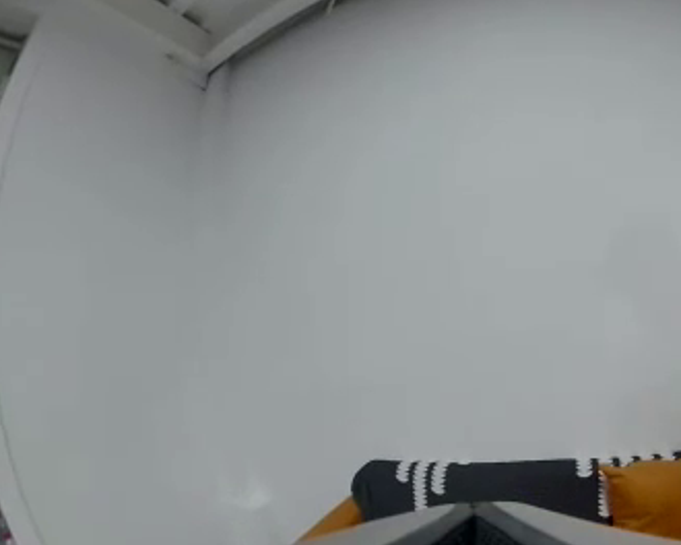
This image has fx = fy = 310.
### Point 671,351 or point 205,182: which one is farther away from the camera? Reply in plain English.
Point 205,182 is the more distant one.

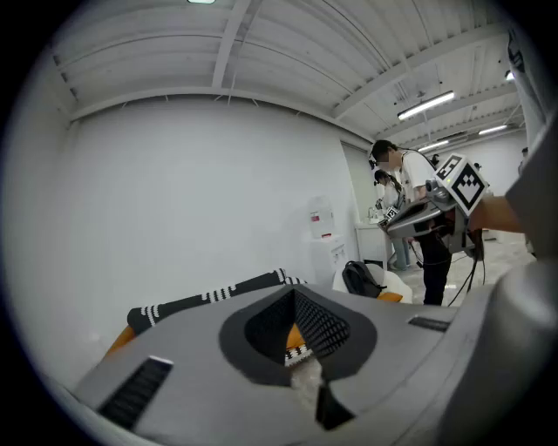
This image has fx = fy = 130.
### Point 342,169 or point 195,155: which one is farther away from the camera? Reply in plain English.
Point 342,169 is the more distant one.

